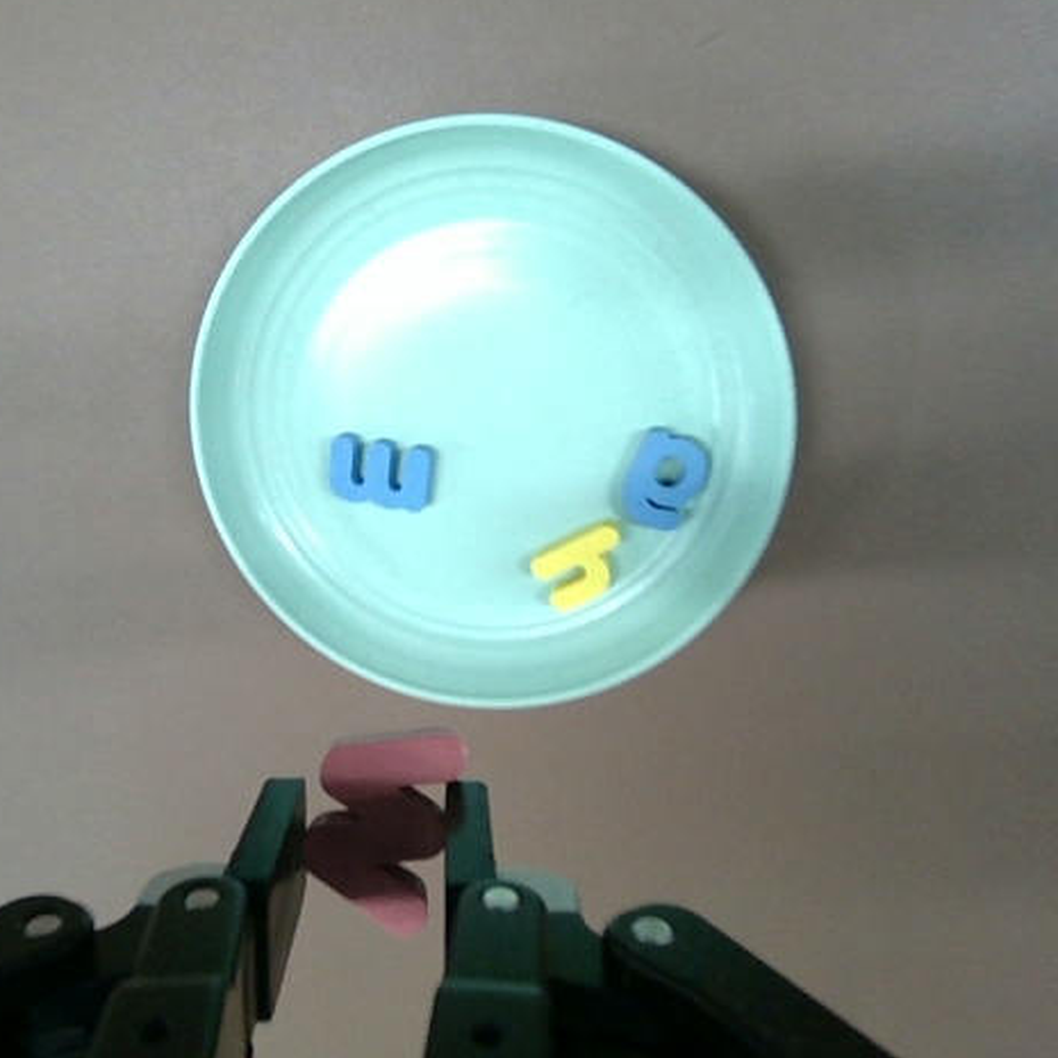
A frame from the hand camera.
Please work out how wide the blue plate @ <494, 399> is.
I'd say 197 mm.
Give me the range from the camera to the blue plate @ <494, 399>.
It's roughly 306 mm from the lens.
